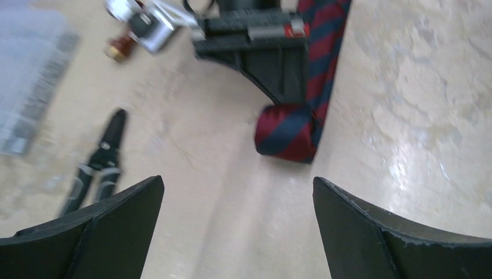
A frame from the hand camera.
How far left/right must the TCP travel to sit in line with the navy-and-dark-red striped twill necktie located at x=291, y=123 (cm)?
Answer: The off-center distance of the navy-and-dark-red striped twill necktie located at x=291, y=123 from the gripper centerline is 4.3 cm to the right.
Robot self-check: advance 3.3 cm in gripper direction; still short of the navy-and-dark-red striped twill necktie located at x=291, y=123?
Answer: yes
